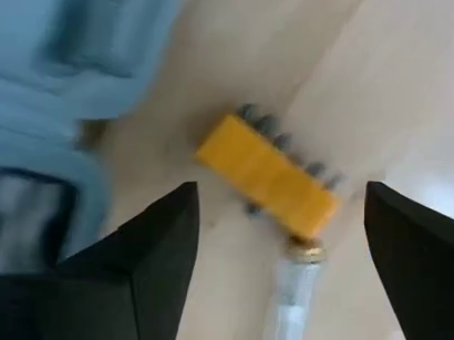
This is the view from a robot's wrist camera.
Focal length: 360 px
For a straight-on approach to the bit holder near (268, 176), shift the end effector 0.007 m left and 0.002 m up.
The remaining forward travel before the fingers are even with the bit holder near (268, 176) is 0.011 m.
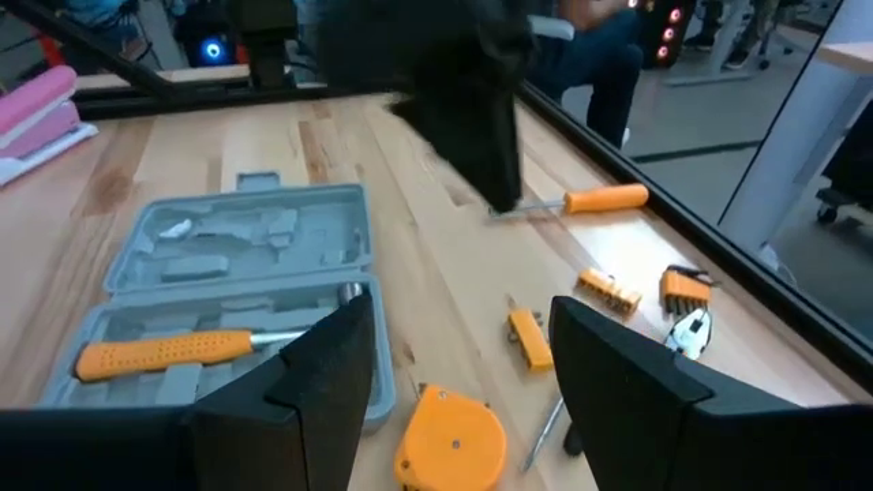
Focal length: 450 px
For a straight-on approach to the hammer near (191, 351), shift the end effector 0.169 m left and 0.112 m down.
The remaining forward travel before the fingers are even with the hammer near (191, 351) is 0.148 m.
